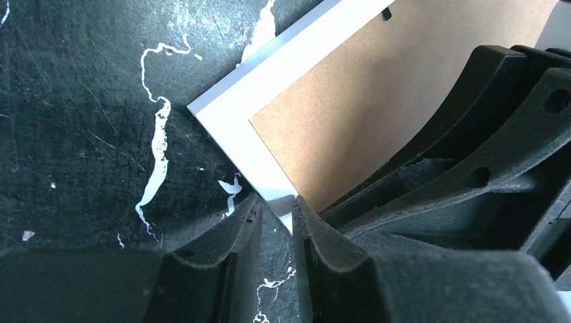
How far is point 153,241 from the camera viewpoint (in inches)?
5.37

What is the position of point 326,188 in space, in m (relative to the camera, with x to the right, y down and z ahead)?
(0.027, 0.014, 0.167)

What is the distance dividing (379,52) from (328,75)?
0.105 ft

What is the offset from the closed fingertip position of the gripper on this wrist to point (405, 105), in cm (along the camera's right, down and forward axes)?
(7.6, -5.2, 2.2)

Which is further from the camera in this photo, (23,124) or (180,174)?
(180,174)

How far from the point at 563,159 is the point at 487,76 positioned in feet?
0.141

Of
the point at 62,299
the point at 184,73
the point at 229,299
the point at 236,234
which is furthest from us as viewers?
the point at 184,73

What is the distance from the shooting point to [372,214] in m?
0.135

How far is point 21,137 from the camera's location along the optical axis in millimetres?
97

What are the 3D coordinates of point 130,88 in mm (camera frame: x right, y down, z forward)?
(-55, -28, 107)

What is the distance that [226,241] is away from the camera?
8.4 centimetres

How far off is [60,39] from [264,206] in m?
0.112

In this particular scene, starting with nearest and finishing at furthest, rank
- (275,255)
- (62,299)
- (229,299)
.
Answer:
(62,299), (229,299), (275,255)

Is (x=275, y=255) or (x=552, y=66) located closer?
(x=552, y=66)

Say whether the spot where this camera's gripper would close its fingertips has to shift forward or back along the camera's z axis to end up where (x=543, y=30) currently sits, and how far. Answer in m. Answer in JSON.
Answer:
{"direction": "forward", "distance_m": 0.059}

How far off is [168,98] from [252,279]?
0.078m

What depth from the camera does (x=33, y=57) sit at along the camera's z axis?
9.0 cm

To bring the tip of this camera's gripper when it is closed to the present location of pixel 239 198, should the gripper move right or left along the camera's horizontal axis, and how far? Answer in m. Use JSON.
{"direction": "left", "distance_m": 0.019}

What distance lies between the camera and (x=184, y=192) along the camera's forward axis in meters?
0.135

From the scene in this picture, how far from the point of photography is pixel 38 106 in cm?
9.6

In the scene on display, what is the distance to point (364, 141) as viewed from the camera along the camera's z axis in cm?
16.7

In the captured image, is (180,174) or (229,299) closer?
(229,299)

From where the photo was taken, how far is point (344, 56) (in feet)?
0.451

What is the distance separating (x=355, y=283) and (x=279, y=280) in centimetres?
16.4

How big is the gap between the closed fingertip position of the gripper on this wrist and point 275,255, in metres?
0.051

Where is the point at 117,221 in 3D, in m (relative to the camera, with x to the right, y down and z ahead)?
(-0.070, 0.024, 0.124)
